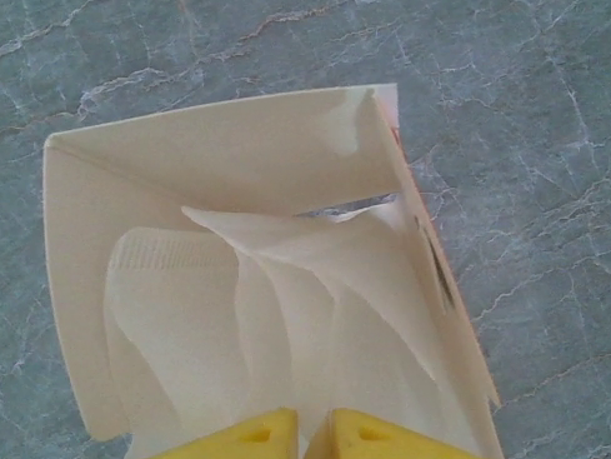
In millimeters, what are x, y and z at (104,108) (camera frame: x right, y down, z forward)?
(-86, -52, 212)

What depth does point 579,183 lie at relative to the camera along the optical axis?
0.191 metres

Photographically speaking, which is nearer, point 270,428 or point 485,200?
point 270,428

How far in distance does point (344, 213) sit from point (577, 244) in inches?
4.31

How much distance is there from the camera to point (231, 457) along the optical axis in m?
0.070

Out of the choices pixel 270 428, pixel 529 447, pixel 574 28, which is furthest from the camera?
pixel 574 28

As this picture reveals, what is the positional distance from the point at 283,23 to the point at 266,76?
2.5 centimetres

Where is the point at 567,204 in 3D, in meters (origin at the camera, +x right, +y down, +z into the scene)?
(0.104, -0.010, 0.191)

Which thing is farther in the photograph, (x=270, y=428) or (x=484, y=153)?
(x=484, y=153)

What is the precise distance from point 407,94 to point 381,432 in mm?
155

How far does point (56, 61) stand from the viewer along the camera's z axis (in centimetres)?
21.7

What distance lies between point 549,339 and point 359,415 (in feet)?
0.430

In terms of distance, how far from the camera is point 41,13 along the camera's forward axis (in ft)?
0.724

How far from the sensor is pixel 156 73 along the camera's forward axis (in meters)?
0.212

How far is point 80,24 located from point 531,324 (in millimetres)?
228

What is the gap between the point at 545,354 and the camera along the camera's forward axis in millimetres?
183

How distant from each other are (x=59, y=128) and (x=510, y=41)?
194 millimetres

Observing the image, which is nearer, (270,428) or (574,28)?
(270,428)

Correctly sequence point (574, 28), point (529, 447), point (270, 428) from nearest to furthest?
point (270, 428) → point (529, 447) → point (574, 28)

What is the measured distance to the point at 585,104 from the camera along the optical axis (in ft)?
0.641

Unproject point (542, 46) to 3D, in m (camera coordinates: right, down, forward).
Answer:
(0.097, -0.075, 0.200)

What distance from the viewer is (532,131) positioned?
19.6 centimetres

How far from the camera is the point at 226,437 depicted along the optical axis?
3.01 inches
